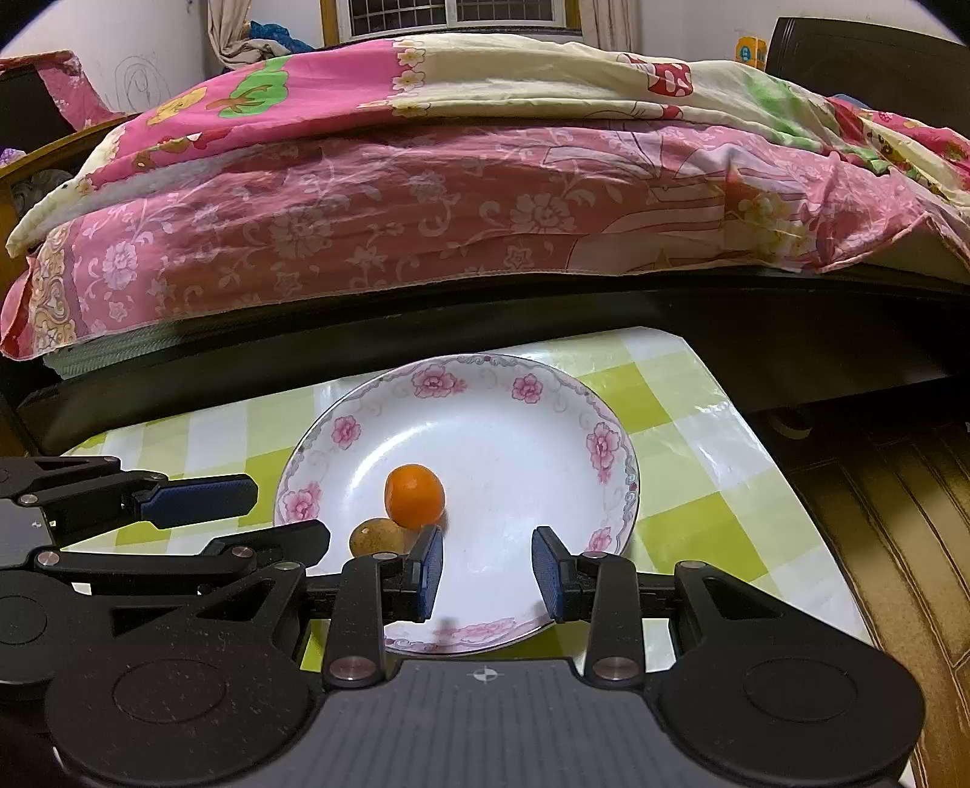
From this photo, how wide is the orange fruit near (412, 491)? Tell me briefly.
Around 1.2 inches across.

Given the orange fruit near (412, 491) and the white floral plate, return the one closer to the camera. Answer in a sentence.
It's the orange fruit.

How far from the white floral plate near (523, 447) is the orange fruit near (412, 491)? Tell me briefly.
Close to 2.9 inches.

